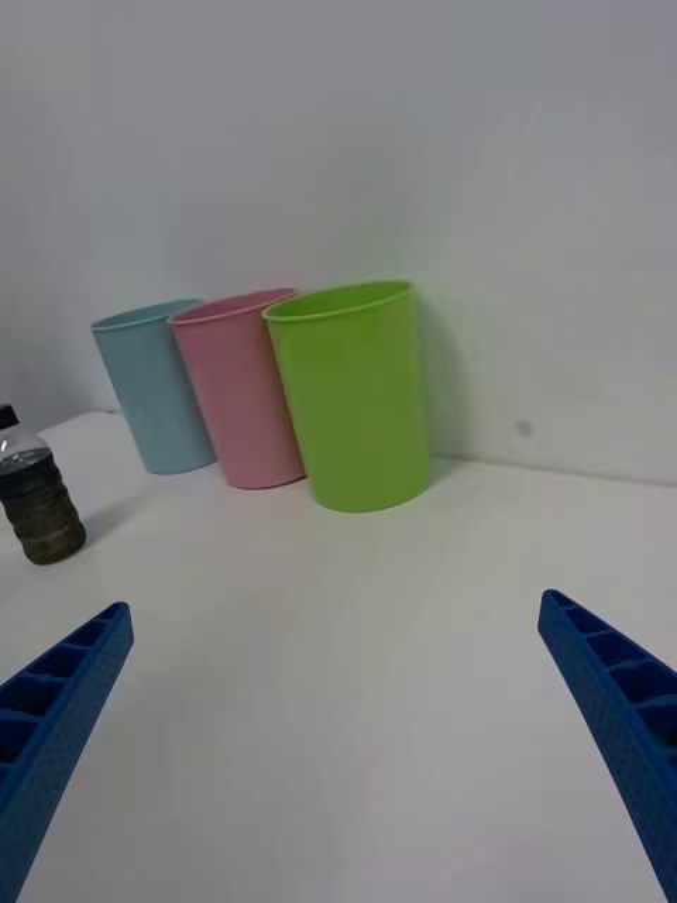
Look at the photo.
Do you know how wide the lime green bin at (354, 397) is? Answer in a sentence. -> Side to side, the width of the lime green bin at (354, 397) is about 5.5 inches.
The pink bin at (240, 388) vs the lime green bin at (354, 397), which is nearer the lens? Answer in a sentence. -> Of the pink bin at (240, 388) and the lime green bin at (354, 397), the lower depth value goes to the lime green bin.
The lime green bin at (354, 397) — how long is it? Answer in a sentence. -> The physical length of the lime green bin at (354, 397) comes to roughly 10.0 inches.
